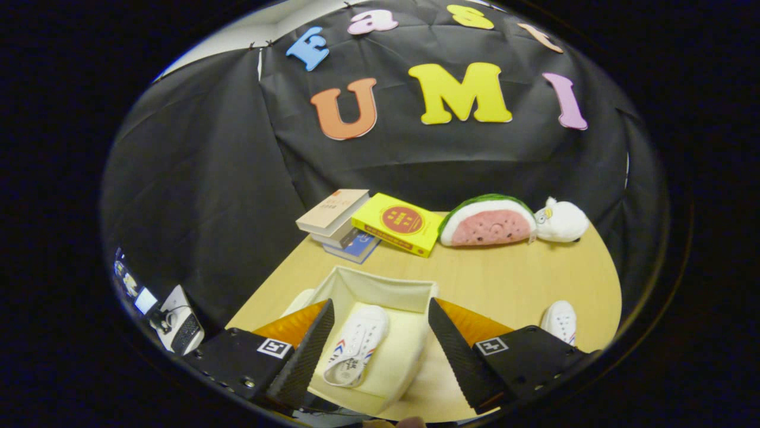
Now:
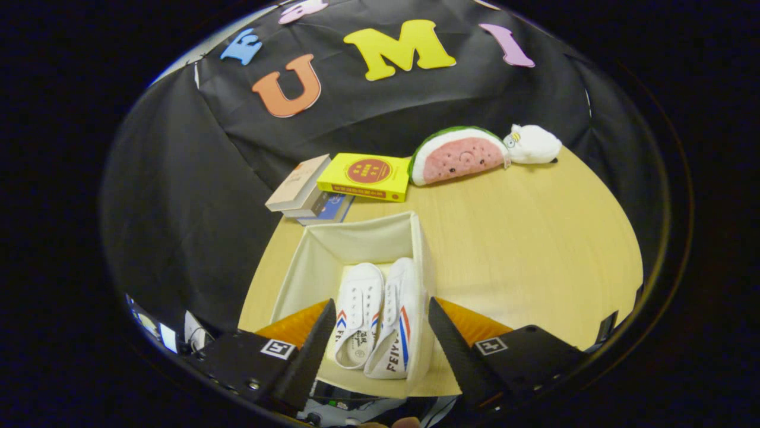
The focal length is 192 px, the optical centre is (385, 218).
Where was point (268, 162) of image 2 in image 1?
[307, 177]
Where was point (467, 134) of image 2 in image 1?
[504, 205]
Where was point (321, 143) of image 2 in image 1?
[363, 175]
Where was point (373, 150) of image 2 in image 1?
[410, 195]
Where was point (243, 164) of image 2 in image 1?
[283, 173]
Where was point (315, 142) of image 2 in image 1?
[358, 173]
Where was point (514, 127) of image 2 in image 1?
[549, 201]
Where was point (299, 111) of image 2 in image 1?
[350, 137]
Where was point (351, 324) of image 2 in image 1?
[347, 352]
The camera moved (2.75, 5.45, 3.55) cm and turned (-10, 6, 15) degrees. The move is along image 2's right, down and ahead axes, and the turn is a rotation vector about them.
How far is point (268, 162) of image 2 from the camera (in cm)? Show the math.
Match in image 1: (307, 177)
Lens distortion: too large to triangulate
Depth by eye ≈ 79.8 cm
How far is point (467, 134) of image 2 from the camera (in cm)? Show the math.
Match in image 1: (504, 205)
Lens distortion: too large to triangulate
Depth by eye ≈ 41.6 cm
